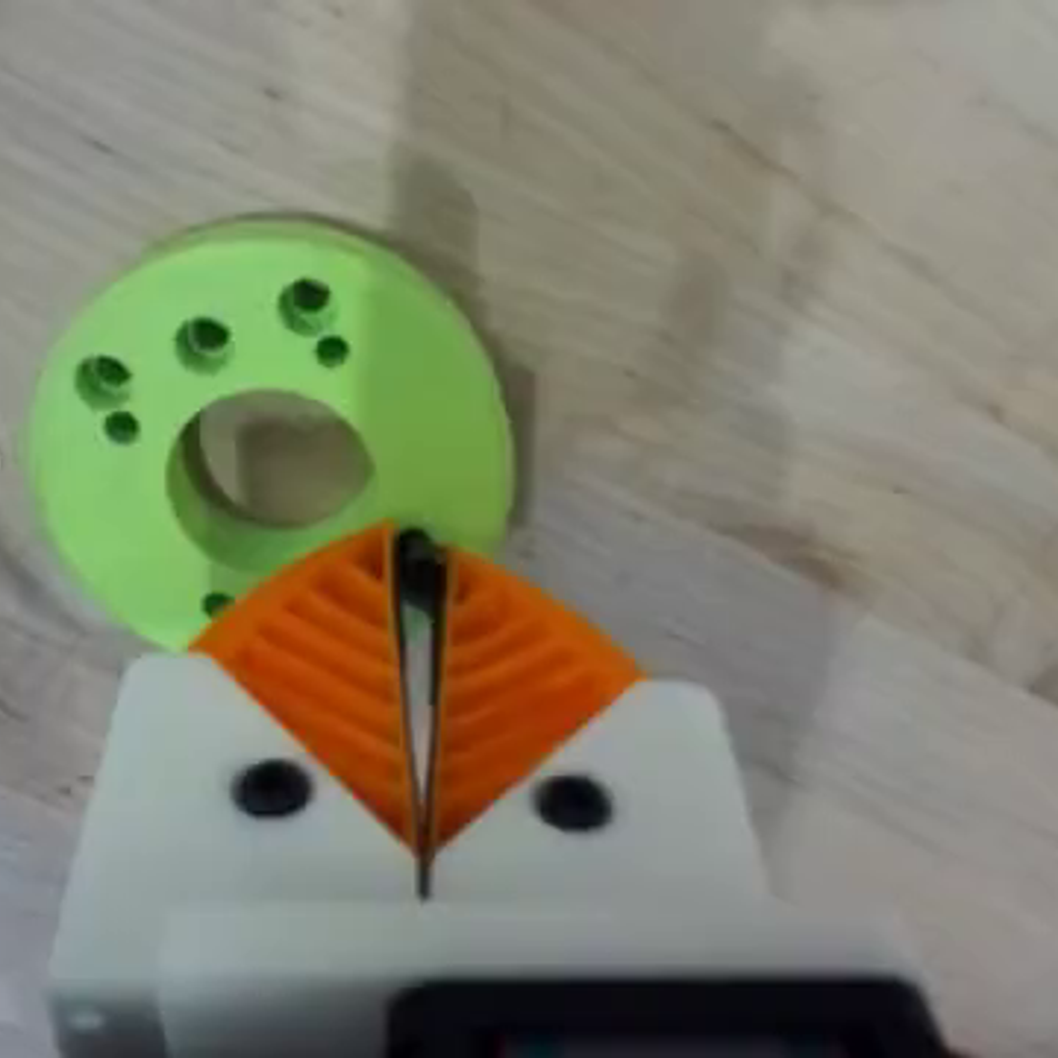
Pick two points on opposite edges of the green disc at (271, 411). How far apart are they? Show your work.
Physical size ~ 8.7 cm
Endpoints: (34, 487), (480, 346)
Size in pixels = sqrt((480 - 34)**2 + (487 - 346)**2) = 468 px
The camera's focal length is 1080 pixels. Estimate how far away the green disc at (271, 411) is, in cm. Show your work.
Distance = focal length * physical size / size in pixels = 1080 * 8.7 / 468 = 20.1 cm
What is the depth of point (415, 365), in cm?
19.2
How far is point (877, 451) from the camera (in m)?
0.214
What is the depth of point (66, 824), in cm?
26.1
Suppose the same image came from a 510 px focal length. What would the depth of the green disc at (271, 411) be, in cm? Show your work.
Distance = focal length * physical size / size in pixels = 510 * 8.7 / 468 = 9.5 cm
